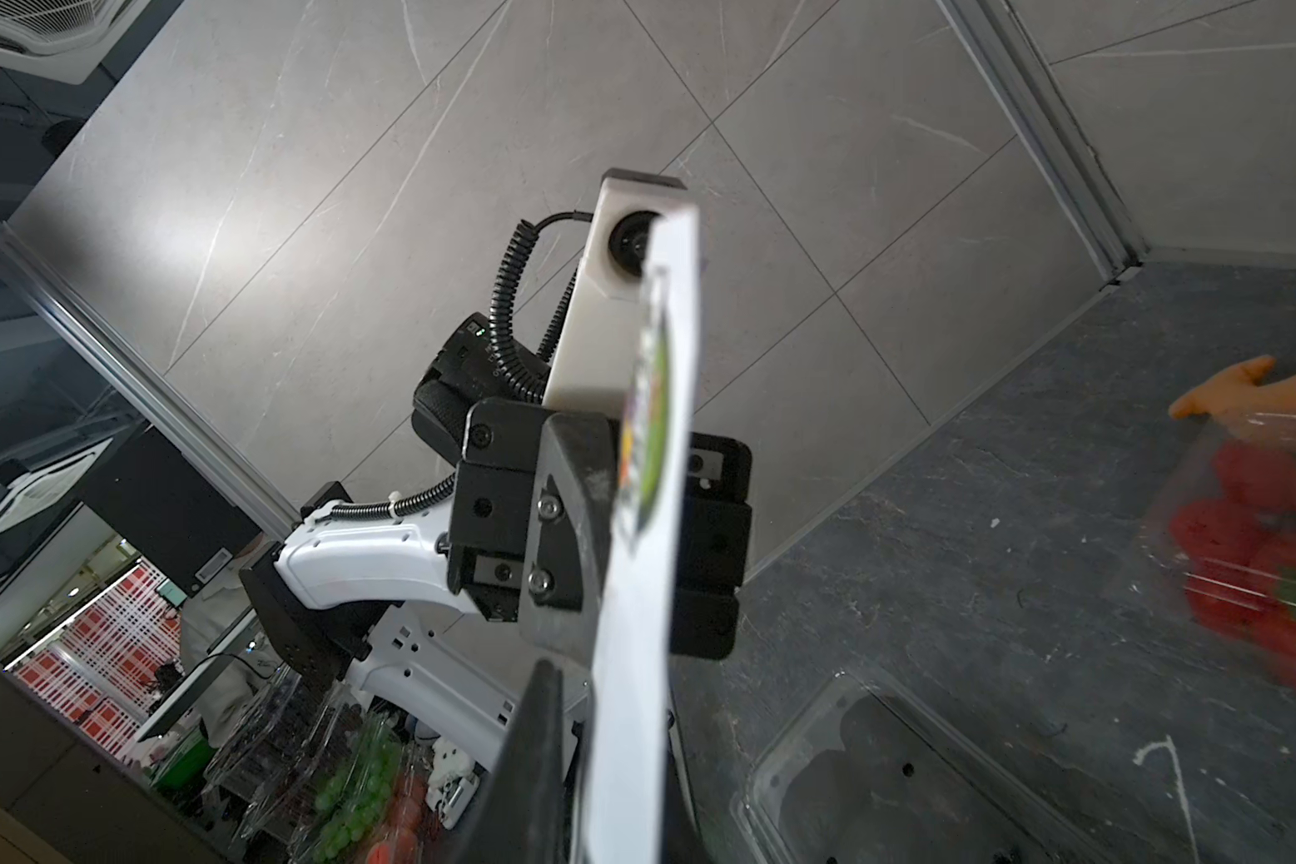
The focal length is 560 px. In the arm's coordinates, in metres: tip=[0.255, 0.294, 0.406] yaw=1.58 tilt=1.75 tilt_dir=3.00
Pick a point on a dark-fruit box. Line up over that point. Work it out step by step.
Dark-fruit box: at (896, 773)
Where the gripper would land: below the picture
Gap right in the picture: about -0.002 m
Gap up in the picture: about 0.211 m
Picture right, in the arm's axes = (cos(yaw), sin(yaw)) = (cos(1.58), sin(1.58)) = (-0.009, 1.000)
Picture up, in the arm's axes = (-sin(yaw), cos(yaw)) = (-1.000, -0.009)
Move = gap right * picture right + gap up * picture up = -0.002 * (-0.009, 1.000) + 0.211 * (-1.000, -0.009) = (-0.211, -0.004) m
New position = tip + move = (0.255, 0.294) + (-0.211, -0.004) = (0.044, 0.290) m
Distance to move = sqrt((-0.211)^2 + (-0.004)^2) = 0.211 m
Already lined up (within 0.02 m)? 0.211 >= 0.02, so no
